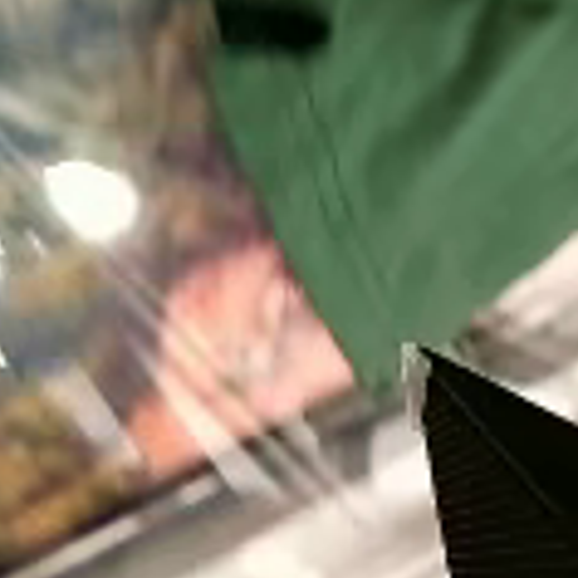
the spot at (217, 306) distance from viewpoint (inches) = 13.5
dist the spot at (570, 355) to the spot at (389, 144) (inches) = 8.3
closer to camera (the spot at (266, 124) vs the spot at (511, 252)) = spot at (266, 124)
